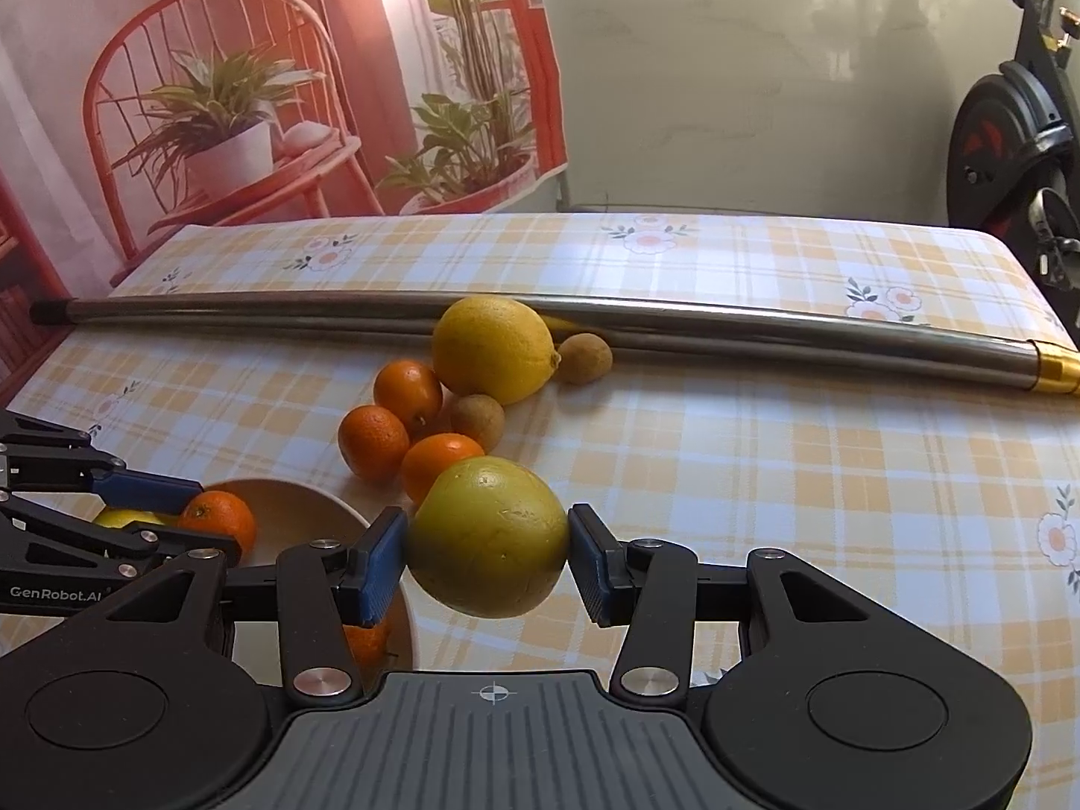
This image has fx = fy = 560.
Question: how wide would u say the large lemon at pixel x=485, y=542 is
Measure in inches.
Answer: 1.4 in

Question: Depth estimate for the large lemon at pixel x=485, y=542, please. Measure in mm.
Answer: 117 mm

